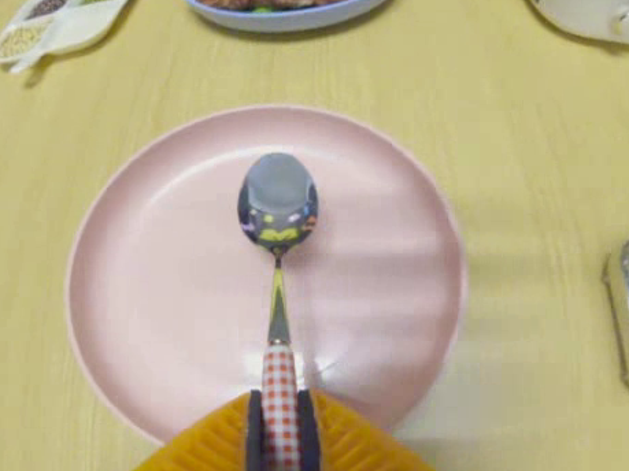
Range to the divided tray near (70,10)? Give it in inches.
approx. 13.0 inches
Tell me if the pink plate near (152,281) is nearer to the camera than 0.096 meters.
no
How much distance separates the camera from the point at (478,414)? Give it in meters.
approx. 0.185 meters
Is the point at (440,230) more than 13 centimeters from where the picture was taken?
yes
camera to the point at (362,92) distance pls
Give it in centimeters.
approx. 28.0 centimeters
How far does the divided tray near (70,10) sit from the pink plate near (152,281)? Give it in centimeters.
approx. 33.8 centimeters
